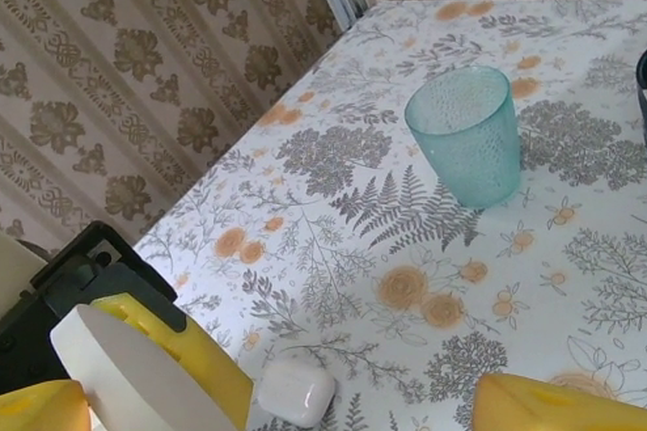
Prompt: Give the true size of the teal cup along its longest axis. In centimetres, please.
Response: close to 11.1 cm

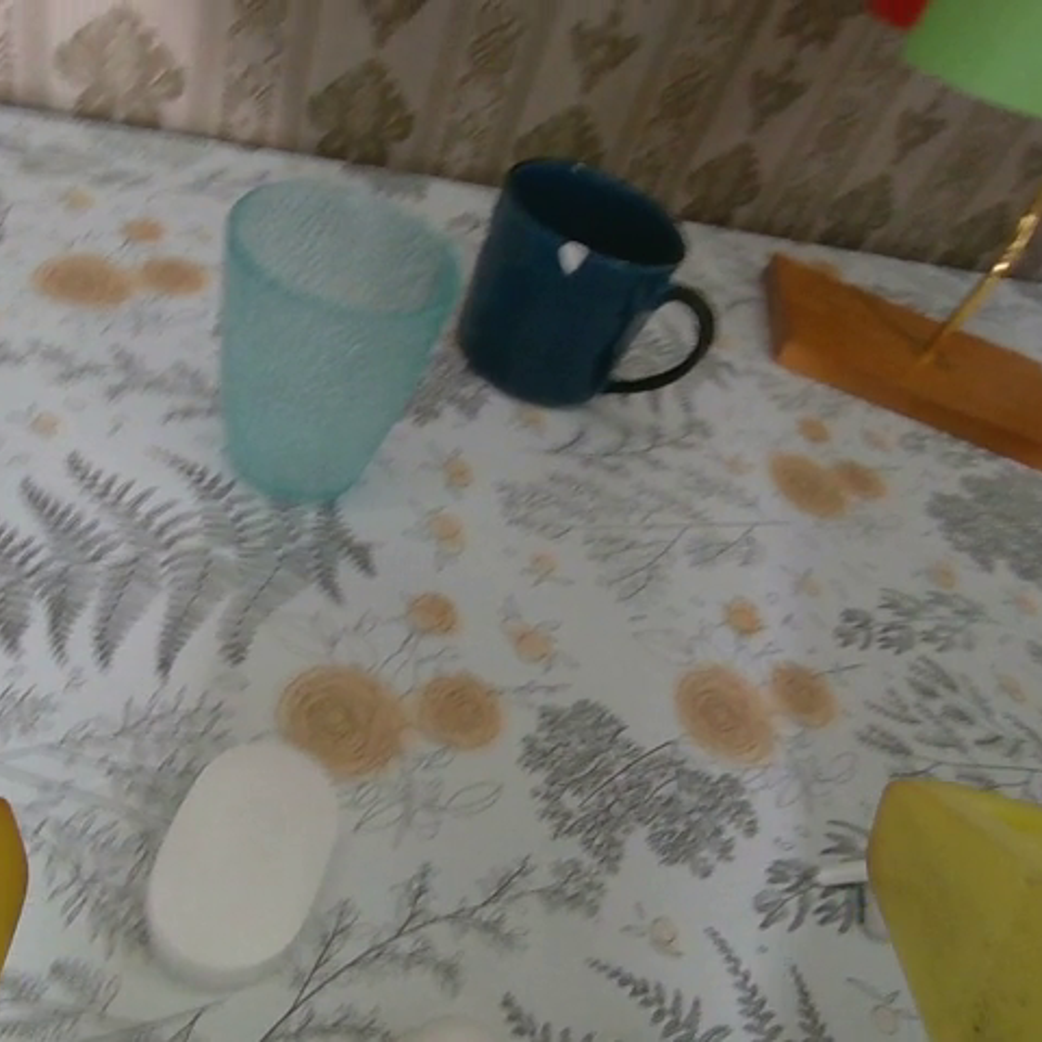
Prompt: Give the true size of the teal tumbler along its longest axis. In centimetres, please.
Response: close to 11.2 cm

